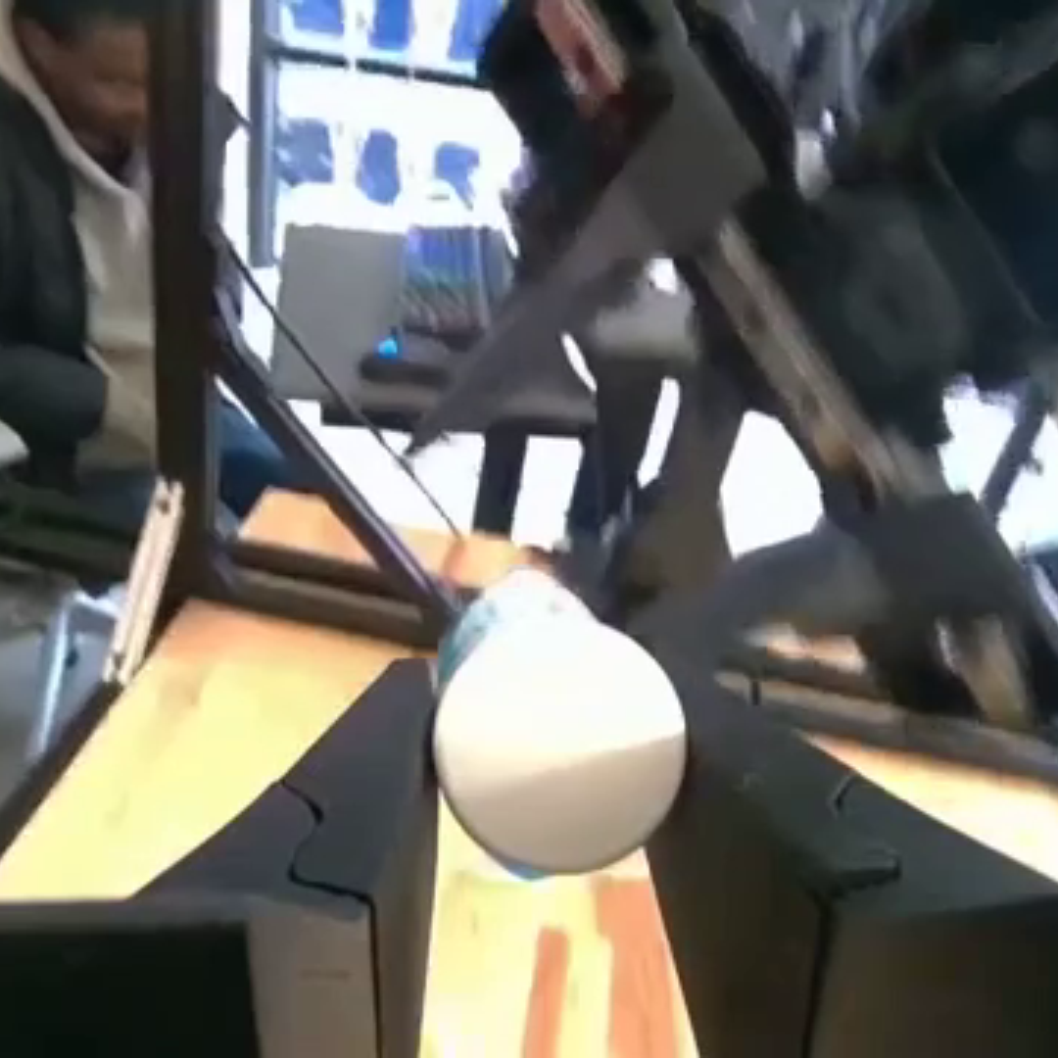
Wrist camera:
Q: Let's figure out how wide the white cap is. [centimeters] Number only.
A: 2.3
Q: What distance is the white cap from the camera at in centimeters? Number only.
A: 8.1
